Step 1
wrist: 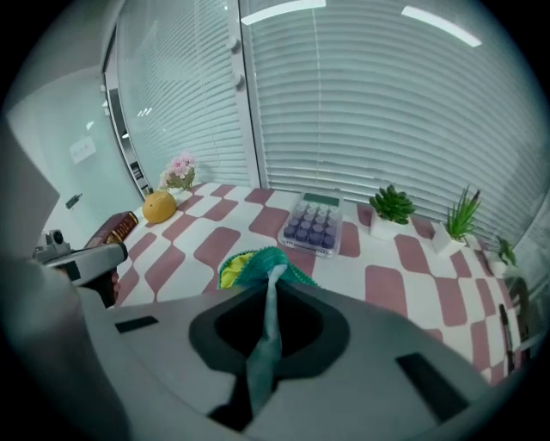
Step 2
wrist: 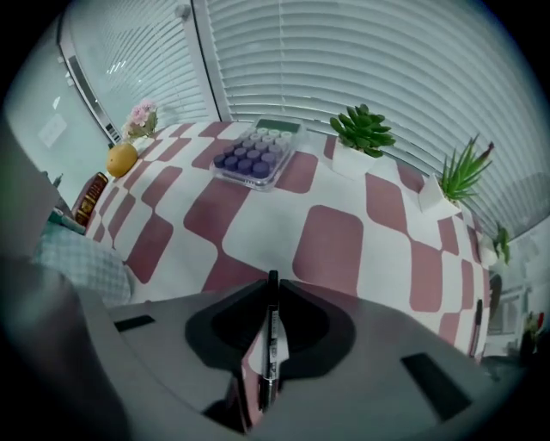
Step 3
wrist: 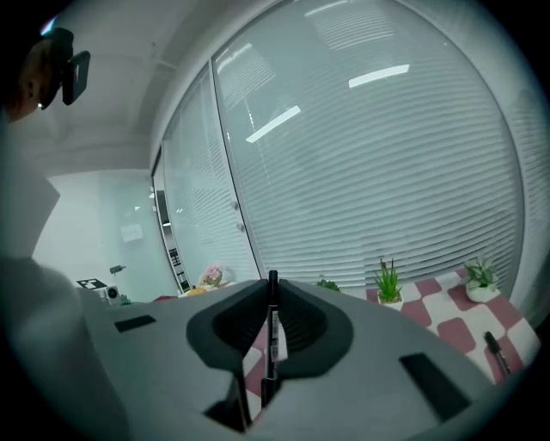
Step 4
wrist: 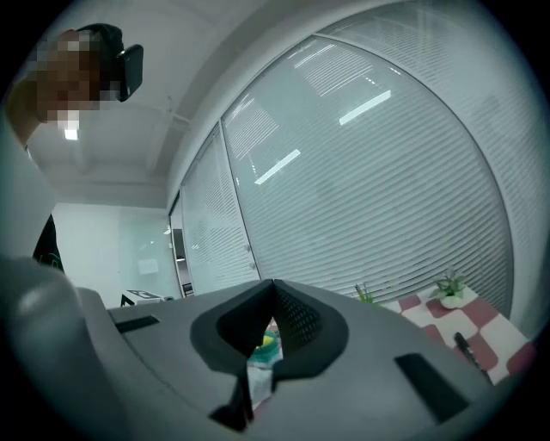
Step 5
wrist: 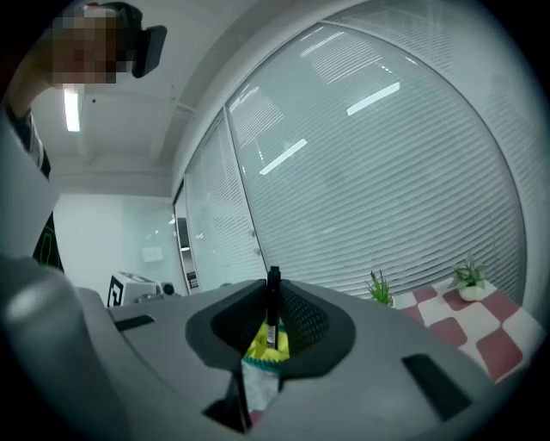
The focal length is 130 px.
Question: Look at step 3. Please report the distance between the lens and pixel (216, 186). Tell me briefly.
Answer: 65.2 cm from the camera.

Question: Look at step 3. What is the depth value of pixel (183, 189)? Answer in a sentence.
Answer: It's about 89.8 cm away.

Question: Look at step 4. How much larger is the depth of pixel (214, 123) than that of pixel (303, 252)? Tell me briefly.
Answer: Roughly 49.6 cm.

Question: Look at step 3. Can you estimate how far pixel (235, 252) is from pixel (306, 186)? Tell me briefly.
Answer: Close to 47.6 cm.

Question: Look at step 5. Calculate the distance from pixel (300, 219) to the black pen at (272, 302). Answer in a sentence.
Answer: I get 44.2 cm.

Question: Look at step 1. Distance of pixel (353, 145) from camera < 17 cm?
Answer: no

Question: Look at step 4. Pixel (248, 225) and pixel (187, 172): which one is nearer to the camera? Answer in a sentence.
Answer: Pixel (248, 225) sits closer.

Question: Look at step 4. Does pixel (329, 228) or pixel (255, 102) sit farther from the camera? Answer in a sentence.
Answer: I think pixel (255, 102).

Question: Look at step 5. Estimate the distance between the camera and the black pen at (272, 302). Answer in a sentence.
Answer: That's 9.7 cm.

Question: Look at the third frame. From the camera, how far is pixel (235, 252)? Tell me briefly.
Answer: Maybe 64.5 cm.

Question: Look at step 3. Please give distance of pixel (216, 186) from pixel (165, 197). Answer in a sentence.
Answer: It's about 104.1 cm.

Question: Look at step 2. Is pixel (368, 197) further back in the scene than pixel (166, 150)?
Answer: no

